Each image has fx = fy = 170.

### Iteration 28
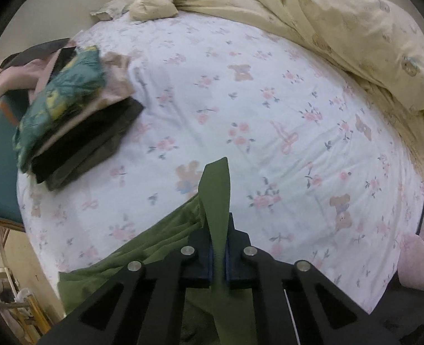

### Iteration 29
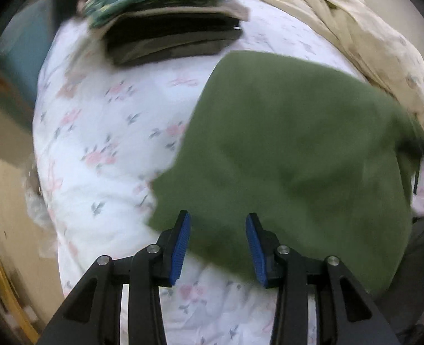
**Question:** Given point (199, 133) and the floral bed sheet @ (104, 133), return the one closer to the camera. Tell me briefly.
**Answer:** Point (199, 133) is nearer the lens.

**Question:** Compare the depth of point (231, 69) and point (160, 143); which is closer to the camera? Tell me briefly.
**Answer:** Going with point (231, 69).

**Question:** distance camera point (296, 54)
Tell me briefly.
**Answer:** It's about 0.328 meters away.

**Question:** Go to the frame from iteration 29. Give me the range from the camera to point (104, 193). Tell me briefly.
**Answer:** It's 0.174 meters away.

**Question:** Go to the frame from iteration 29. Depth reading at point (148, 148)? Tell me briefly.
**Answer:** 0.203 meters, roughly.

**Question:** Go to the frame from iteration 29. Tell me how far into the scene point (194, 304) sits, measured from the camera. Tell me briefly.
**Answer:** It's 0.156 meters away.

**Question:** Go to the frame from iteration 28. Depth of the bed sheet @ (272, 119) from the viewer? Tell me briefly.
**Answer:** Approximately 0.293 meters.

